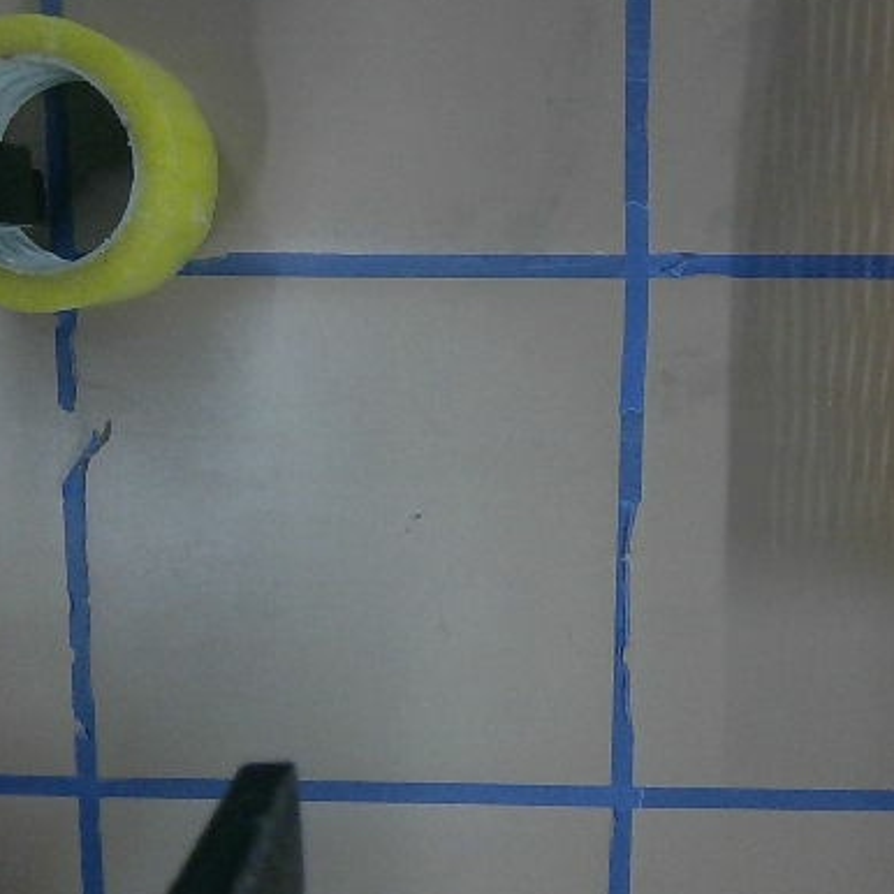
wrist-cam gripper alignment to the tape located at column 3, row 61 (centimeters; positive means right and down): [-21.5, -15.7]
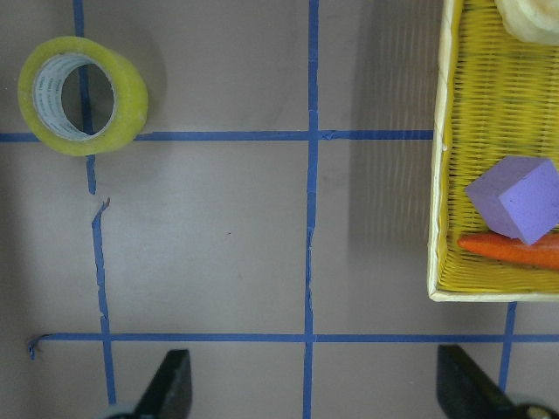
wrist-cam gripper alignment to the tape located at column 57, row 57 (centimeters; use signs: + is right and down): [-22.7, -18.0]
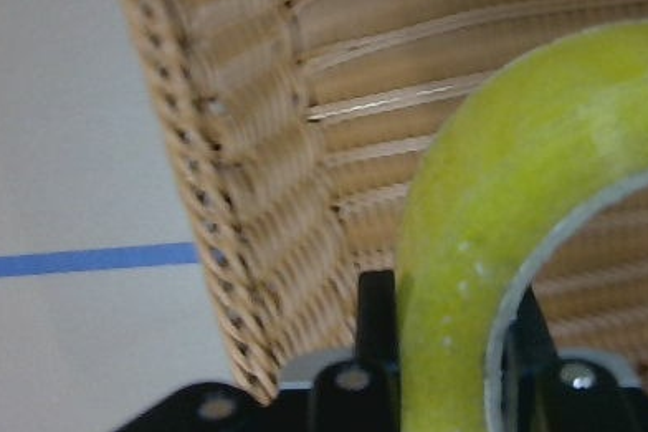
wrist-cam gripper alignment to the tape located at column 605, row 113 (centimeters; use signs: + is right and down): [2.0, -5.0]
